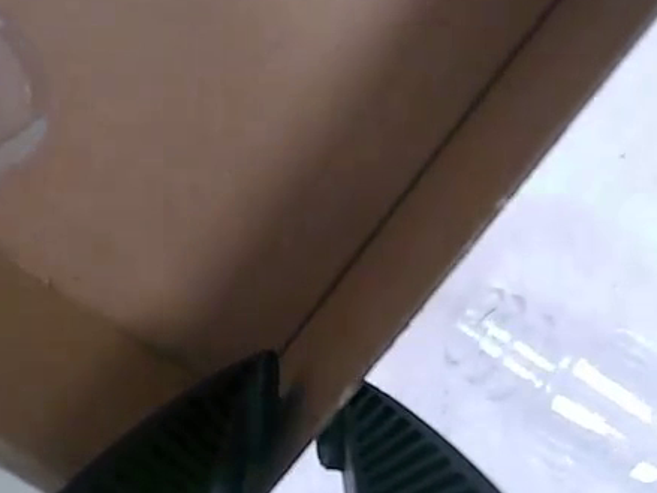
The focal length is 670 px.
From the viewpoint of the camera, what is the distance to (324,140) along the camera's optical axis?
13.4cm

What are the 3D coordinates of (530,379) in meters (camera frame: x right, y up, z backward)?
(0.047, -0.031, -0.155)

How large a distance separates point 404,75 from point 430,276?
4.7 centimetres

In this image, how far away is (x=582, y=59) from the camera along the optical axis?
0.106 m

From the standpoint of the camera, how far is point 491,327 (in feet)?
0.501

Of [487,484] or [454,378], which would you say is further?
[454,378]

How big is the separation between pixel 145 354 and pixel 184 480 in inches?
1.96

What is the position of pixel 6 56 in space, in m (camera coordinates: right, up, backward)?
(-0.061, 0.036, -0.128)

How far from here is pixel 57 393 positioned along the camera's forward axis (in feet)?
0.377

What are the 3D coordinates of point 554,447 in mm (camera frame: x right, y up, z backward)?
(53, -47, -159)

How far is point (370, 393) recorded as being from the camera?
0.114 metres

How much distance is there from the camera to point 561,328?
0.154 meters

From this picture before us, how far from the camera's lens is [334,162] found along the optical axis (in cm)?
13.5

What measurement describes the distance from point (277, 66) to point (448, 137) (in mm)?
36

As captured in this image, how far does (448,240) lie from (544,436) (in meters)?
0.075

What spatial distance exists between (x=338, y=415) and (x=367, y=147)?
5.3 cm

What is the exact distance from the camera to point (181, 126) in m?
0.133

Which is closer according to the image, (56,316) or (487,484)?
(487,484)

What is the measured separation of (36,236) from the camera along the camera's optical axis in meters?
0.135

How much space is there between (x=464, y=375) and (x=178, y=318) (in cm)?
6.6
